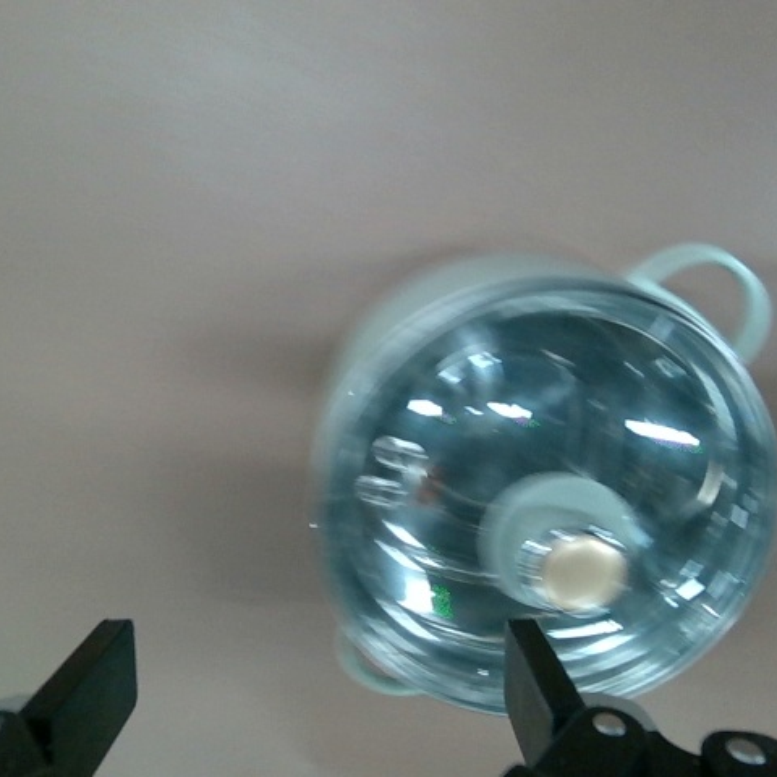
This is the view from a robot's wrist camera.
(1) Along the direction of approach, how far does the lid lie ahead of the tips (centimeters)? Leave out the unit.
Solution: 12.2
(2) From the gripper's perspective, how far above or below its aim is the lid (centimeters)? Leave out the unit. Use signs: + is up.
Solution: +0.3
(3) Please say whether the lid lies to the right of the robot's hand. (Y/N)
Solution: Y.
